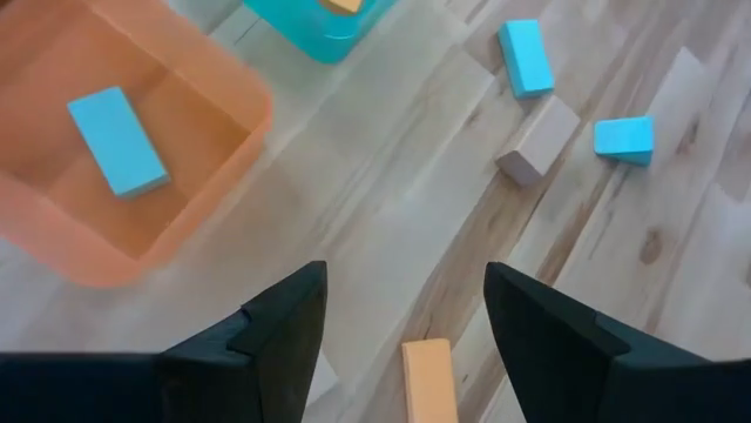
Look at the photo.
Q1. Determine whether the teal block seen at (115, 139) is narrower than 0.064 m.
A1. Yes.

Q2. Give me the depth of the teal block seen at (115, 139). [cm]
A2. 21.8 cm.

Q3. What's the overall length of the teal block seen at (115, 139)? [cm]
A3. 6.3 cm.

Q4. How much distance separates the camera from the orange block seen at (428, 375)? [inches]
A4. 9.7 in.

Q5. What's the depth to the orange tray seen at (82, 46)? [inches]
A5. 9.3 in.

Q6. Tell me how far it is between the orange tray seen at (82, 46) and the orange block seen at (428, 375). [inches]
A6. 11.9 in.

